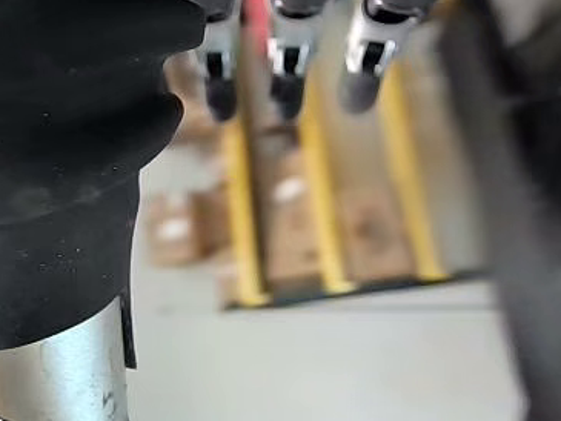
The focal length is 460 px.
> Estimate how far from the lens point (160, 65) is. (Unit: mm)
roughly 74 millimeters
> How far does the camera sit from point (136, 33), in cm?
roughly 5.9 centimeters
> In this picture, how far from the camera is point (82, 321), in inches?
roughly 5.8 inches
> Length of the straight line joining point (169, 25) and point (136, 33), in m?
roughly 0.006 meters
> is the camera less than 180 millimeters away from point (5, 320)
yes
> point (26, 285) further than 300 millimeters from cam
no
